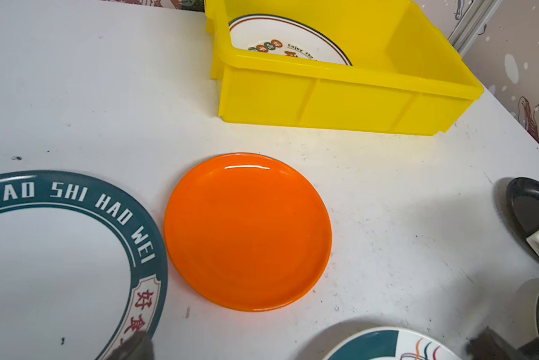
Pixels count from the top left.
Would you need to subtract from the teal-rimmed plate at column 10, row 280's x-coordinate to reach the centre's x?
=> no
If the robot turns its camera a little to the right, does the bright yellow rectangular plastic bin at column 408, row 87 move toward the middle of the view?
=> yes
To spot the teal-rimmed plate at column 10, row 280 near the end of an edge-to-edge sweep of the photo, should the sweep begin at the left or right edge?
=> right
